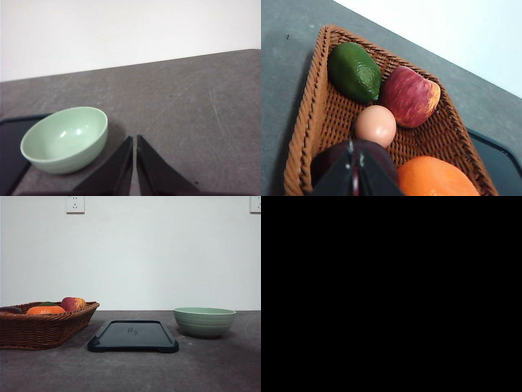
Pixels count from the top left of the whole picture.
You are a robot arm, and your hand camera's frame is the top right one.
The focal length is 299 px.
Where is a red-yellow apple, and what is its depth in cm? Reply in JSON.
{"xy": [408, 96], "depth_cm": 35.1}
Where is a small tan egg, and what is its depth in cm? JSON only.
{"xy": [375, 125], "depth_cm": 29.8}
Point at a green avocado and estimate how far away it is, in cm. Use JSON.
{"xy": [354, 70], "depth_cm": 35.4}
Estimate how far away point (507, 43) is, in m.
0.777
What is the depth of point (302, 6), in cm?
57.9
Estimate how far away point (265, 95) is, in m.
0.325
